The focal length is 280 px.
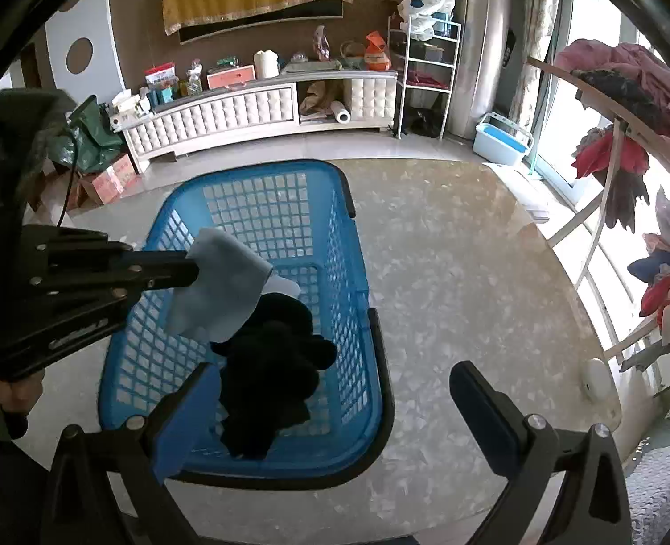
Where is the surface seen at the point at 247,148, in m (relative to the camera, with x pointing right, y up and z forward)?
(-0.528, 0.753, 1.473)

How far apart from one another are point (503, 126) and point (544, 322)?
1692 millimetres

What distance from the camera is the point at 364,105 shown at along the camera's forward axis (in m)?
1.418

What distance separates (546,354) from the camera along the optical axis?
0.260 m

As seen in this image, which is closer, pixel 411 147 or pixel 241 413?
pixel 241 413

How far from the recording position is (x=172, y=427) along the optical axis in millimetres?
62

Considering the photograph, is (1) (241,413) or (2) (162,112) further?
(2) (162,112)

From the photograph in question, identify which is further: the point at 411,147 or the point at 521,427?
the point at 411,147

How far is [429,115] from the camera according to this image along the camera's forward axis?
1.518 metres

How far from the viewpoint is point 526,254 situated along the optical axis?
365 millimetres

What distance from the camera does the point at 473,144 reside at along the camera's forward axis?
1.509 metres

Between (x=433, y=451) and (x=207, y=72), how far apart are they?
5.743ft

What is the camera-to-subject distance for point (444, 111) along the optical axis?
1.426 meters

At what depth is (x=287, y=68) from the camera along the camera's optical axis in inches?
47.37

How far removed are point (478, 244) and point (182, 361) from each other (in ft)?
1.359

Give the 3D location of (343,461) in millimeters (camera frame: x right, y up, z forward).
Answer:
(4, -87, 104)

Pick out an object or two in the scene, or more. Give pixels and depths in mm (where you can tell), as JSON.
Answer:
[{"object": "light blue cloth", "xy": [218, 293], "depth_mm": 171}, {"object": "black garment", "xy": [276, 373], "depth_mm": 157}, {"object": "clothes rack", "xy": [624, 127]}, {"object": "white cloth", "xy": [285, 286]}, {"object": "white cabinet", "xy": [254, 110], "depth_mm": 1335}, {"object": "blue plastic laundry basket", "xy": [361, 337], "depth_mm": 146}]

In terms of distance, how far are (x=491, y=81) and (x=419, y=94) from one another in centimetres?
50.1
